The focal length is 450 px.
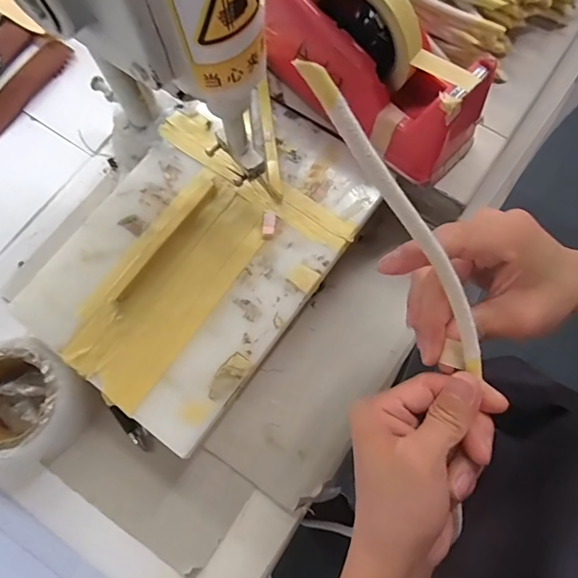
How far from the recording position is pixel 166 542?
37.9 centimetres

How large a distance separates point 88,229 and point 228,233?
0.123m

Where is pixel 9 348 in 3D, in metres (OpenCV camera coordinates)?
(-0.237, 0.050, 0.386)

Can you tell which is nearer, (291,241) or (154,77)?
(154,77)

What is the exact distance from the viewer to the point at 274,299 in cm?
37.7

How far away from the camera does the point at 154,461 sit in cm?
39.7

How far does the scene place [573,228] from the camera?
1.359 m

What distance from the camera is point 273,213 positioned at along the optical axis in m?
0.398

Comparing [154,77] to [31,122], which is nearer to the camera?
[154,77]

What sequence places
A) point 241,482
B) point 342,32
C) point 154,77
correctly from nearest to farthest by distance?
1. point 154,77
2. point 342,32
3. point 241,482

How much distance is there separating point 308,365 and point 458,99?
0.252 meters

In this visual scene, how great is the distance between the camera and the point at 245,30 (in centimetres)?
23.4

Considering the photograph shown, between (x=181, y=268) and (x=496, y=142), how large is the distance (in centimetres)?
30.5

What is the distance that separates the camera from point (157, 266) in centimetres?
38.3

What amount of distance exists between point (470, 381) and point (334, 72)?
262 millimetres

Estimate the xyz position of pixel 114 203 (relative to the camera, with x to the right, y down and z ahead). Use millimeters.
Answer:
(-156, -76, 408)

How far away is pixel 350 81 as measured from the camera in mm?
362

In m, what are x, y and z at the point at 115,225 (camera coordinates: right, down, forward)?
(-0.152, -0.056, 0.400)

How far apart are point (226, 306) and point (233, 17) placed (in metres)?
0.215

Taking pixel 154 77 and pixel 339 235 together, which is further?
pixel 339 235

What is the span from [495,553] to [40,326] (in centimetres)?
39.4

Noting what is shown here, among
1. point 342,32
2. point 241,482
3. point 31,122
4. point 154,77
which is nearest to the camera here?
point 154,77

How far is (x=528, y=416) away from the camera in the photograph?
473 millimetres
